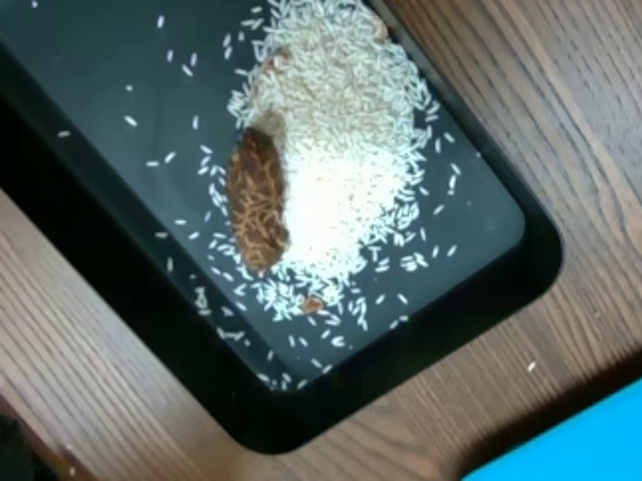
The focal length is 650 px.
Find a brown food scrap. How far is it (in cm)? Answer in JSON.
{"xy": [255, 173], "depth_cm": 29.1}
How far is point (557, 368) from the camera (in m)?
0.330
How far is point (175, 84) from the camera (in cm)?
30.2
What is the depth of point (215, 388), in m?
0.341
